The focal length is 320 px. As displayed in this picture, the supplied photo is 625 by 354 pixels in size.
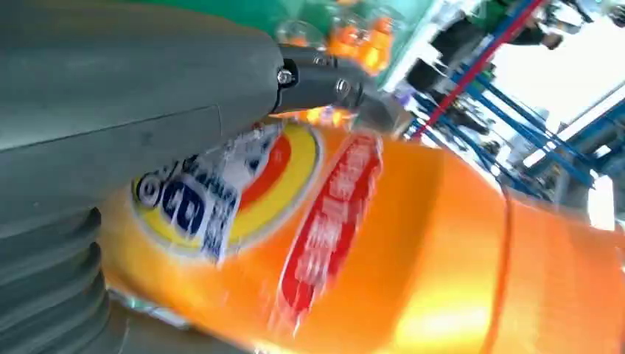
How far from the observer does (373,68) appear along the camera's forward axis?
58.7 centimetres

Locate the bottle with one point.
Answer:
(412, 244)

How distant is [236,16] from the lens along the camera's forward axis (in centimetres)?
34.5
